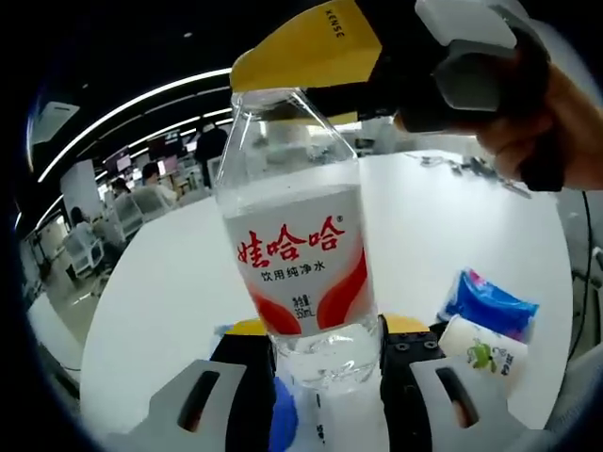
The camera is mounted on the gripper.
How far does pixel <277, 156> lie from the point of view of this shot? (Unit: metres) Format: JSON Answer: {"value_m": 0.061}
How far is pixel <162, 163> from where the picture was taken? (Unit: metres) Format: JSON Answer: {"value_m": 2.211}
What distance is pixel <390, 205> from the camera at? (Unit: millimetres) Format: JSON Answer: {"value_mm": 501}
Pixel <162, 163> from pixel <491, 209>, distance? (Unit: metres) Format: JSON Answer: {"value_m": 3.579}
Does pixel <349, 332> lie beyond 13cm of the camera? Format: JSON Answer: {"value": false}
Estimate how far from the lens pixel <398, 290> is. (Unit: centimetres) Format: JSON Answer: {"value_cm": 25.2}
